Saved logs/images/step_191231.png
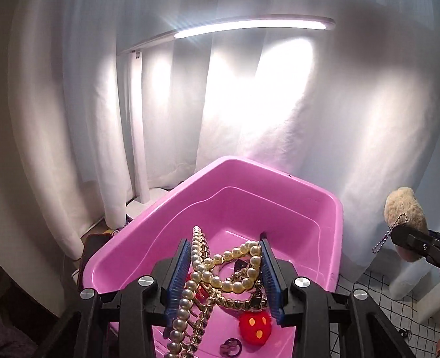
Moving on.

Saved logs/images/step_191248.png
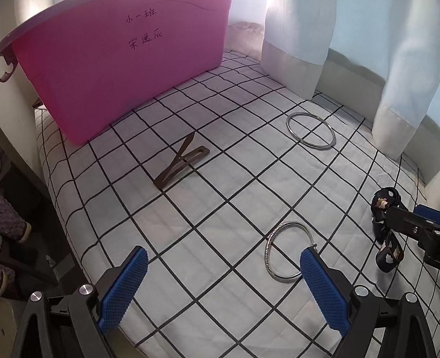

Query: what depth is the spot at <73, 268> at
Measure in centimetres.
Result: 79.1 centimetres
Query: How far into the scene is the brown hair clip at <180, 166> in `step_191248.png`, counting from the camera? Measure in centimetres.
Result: 19.7 centimetres
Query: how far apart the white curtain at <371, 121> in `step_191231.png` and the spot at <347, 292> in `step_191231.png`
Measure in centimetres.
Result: 37.1 centimetres
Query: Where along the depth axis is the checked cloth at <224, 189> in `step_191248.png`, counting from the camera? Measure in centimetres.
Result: 19.0 centimetres
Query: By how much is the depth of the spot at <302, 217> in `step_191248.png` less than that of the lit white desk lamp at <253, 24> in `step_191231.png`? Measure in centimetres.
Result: 5.1 centimetres
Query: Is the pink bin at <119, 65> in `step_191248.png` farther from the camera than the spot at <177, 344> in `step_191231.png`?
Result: yes
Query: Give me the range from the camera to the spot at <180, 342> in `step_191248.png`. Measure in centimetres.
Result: 11.0 centimetres
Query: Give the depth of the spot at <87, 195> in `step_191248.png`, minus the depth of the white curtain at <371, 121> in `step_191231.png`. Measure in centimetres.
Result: -9.3 centimetres
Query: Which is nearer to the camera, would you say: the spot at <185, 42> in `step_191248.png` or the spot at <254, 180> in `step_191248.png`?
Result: the spot at <254, 180> in `step_191248.png`
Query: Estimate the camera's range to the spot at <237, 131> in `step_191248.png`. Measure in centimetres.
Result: 23.7 centimetres
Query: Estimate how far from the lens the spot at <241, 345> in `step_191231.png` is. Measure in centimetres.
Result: 25.2 centimetres
